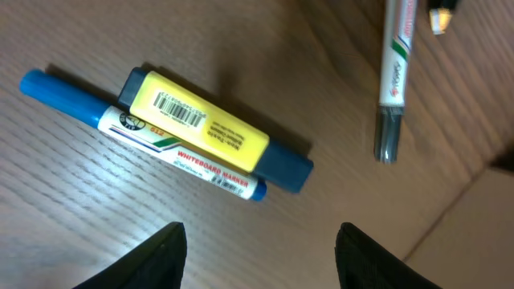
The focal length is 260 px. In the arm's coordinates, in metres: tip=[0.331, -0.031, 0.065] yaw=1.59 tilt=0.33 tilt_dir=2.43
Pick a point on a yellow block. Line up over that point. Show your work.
Yellow block: pixel (201, 127)
Going straight down, the gripper lands at: (234, 179)
Error right in the picture ≈ -0.017 m
Error up in the picture ≈ 0.031 m
Picture right, in the arm's axes = (cos(yaw), sin(yaw)) = (cos(1.59), sin(1.59)) = (-0.019, 1.000)
Picture up, in the arm's axes = (-sin(yaw), cos(yaw)) = (-1.000, -0.019)
Move = error right × picture right + error up × picture up = -0.017 × (-0.019, 1.000) + 0.031 × (-1.000, -0.019) = (-0.031, -0.018) m
Goal = tip + move = (0.331, -0.031) + (-0.031, -0.018) = (0.300, -0.049) m
Distance to move = √((-0.031)² + (-0.018)²) = 0.036 m
Lined up already (within 0.02 m)? 0.036 ≥ 0.02, so no
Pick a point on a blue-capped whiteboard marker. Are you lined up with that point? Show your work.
Blue-capped whiteboard marker: pixel (201, 164)
Going straight down, the gripper lands at: (234, 179)
Error right in the picture ≈ -0.019 m
Error up in the picture ≈ 0.009 m
Picture right, in the arm's axes = (cos(yaw), sin(yaw)) = (cos(1.59), sin(1.59)) = (-0.019, 1.000)
Picture up, in the arm's axes = (-sin(yaw), cos(yaw)) = (-1.000, -0.019)
Move = error right × picture right + error up × picture up = -0.019 × (-0.019, 1.000) + 0.009 × (-1.000, -0.019) = (-0.009, -0.019) m
Goal = tip + move = (0.331, -0.031) + (-0.009, -0.019) = (0.322, -0.050) m
Distance to move = √((-0.009)² + (-0.019)²) = 0.021 m
Lined up (within 0.02 m)? 0.021 ≥ 0.02, so no
